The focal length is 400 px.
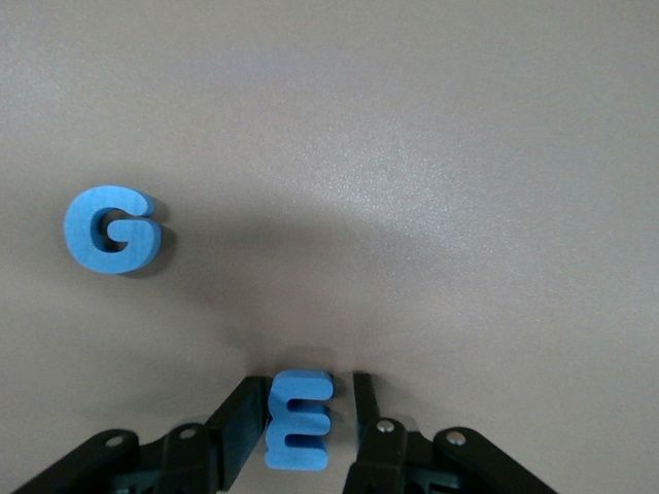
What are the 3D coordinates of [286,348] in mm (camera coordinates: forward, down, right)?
(152, 38, -17)

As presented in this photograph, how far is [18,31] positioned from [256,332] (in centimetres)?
13.7

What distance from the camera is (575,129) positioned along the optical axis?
5.98 inches

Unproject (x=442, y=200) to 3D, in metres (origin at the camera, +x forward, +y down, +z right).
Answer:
(0.151, -0.018, 0.042)

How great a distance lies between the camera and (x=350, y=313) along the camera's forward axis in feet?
0.50

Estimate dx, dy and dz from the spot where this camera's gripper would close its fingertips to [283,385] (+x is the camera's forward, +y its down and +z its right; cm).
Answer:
(-1.8, -1.0, -0.7)

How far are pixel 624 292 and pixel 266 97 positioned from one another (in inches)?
6.27

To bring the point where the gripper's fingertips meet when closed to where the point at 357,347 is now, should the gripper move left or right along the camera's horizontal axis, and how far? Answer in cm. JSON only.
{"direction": "right", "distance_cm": 2.1}

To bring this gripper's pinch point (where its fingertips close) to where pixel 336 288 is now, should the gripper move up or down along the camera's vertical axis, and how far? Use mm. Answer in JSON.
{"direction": "up", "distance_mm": 45}

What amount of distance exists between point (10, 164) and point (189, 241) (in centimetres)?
6.9

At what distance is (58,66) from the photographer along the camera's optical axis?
141 mm

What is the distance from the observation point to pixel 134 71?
14.2 cm

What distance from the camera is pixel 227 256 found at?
14.9 cm

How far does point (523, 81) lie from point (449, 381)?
0.12 m

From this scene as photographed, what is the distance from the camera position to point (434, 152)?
150 millimetres

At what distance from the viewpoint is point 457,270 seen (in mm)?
154

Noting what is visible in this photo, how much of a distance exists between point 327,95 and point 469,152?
0.06 m

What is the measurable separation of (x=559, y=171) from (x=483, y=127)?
1.37 inches

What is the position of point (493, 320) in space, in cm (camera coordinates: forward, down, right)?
(15.6, 2.8, 6.4)

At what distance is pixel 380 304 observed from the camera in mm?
153

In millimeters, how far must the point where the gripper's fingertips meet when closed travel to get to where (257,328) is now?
36

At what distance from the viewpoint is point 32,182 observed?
0.14 m
